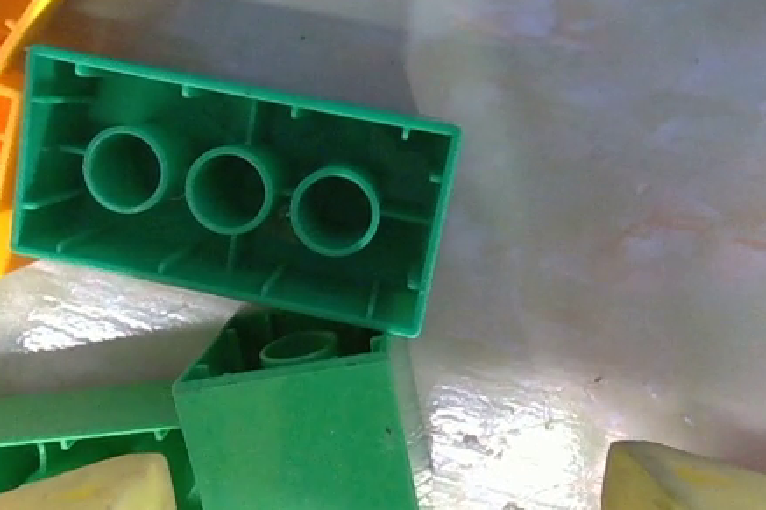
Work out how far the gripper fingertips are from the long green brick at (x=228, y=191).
Around 1.9in.
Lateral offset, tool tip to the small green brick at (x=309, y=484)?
Left: 0.4in.
